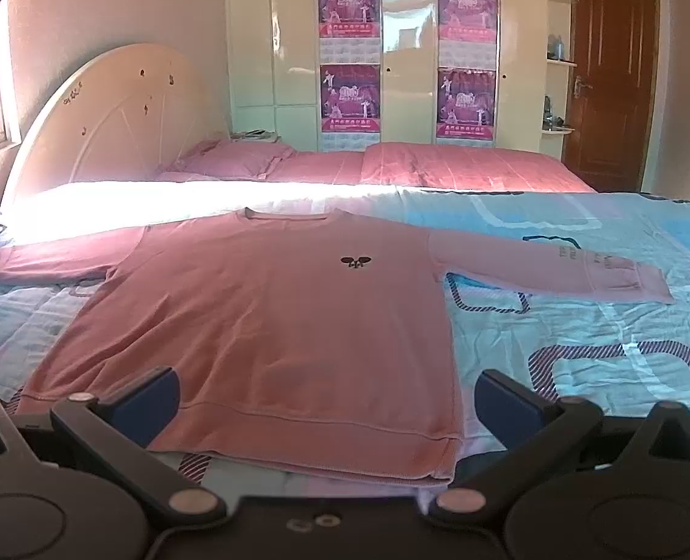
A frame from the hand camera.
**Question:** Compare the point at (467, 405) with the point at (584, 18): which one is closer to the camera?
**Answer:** The point at (467, 405).

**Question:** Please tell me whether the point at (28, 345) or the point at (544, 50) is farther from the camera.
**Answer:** The point at (544, 50).

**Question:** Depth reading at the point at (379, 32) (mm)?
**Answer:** 2489 millimetres.

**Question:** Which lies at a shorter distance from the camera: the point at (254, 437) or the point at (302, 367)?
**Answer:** The point at (254, 437).

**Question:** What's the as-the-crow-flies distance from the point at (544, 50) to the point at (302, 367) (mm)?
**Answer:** 2863 millimetres.

